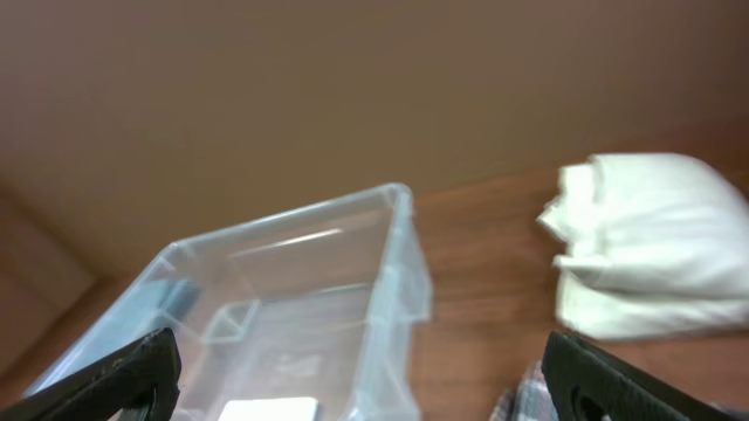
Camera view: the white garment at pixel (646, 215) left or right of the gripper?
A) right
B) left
A) right
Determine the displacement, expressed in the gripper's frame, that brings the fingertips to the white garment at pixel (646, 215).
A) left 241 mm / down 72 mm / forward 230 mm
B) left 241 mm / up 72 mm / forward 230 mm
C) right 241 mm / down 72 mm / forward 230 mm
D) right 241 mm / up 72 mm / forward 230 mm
C) right 241 mm / down 72 mm / forward 230 mm
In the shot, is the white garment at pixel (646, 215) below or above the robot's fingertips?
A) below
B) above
B) above
